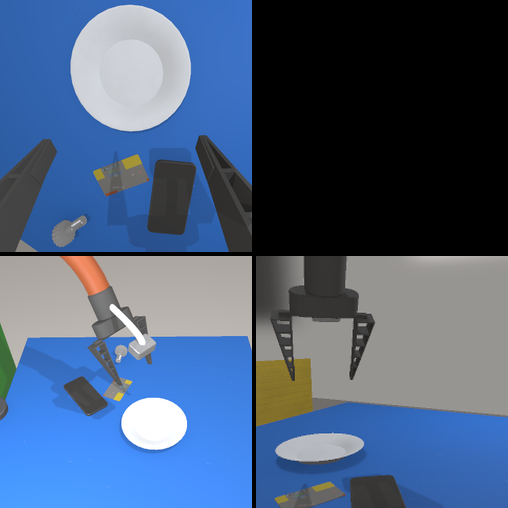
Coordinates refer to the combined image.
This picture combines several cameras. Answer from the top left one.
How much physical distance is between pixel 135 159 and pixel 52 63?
199mm

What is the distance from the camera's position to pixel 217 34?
0.730 ft

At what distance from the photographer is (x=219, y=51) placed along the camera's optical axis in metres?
0.227

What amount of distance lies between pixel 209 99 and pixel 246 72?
6.6cm

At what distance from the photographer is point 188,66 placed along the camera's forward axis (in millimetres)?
219

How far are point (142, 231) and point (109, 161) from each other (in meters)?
0.155

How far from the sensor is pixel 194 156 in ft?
0.869

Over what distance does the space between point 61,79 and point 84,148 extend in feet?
0.379

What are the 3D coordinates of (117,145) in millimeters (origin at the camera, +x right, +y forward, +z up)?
(-14, 276, -33)

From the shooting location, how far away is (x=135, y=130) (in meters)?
0.247

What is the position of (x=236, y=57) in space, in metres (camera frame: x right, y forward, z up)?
(0.164, 0.225, 0.102)

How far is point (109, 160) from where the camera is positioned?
0.283m

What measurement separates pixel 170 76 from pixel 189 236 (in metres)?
0.296

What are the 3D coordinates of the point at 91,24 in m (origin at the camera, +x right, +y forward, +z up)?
(-0.045, 0.223, 0.136)

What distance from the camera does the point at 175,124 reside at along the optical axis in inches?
10.13

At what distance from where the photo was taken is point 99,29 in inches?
8.93

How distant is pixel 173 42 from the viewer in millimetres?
218
